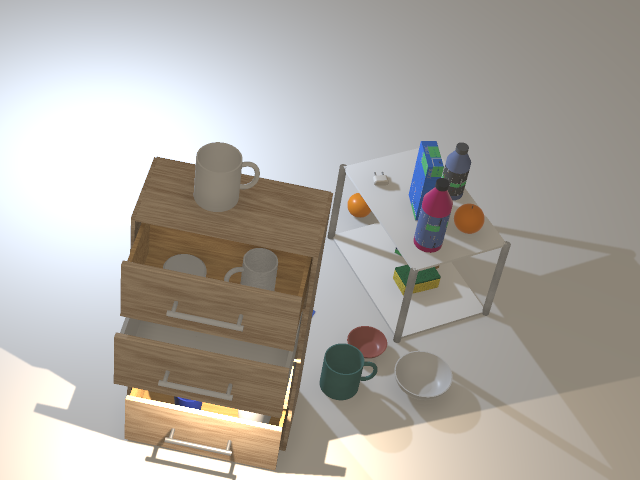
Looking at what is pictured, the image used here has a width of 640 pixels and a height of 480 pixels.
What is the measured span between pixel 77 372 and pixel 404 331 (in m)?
0.783

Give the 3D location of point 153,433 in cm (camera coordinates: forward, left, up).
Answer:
(287.3, 35.9, -41.7)

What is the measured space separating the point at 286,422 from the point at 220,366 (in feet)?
1.668

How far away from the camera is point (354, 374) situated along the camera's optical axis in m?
3.001

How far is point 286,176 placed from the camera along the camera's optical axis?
355.8cm

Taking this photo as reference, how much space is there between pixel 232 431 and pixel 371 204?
26.45 inches

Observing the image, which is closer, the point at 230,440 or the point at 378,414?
the point at 230,440

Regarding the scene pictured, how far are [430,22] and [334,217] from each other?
1022 millimetres

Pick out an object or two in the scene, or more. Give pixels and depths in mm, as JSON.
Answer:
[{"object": "box", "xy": [425, 174], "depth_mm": 3038}, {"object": "mug", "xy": [220, 176], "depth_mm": 2473}]

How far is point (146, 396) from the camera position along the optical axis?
2.990 m

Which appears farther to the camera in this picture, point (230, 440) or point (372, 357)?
point (372, 357)

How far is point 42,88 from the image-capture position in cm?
368.9

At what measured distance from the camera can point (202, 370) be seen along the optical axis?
254.1 centimetres

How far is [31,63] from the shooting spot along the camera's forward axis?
3.757 metres

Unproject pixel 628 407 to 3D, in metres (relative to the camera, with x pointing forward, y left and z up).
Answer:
(3.145, -0.728, -0.395)

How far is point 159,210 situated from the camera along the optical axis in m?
2.525

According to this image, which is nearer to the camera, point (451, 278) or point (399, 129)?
point (451, 278)

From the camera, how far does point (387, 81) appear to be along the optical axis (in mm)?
3888
